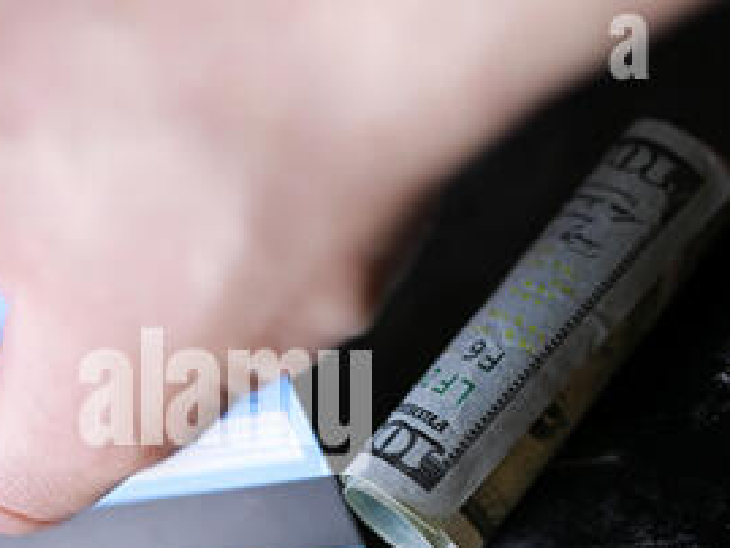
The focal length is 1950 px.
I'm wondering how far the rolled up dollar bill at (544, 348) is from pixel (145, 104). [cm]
6.2 cm.
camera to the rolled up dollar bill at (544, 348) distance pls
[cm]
22.2 cm.
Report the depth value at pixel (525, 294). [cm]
22.5 cm.
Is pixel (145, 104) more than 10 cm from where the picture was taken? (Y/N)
Y.
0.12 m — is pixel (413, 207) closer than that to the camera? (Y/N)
N.
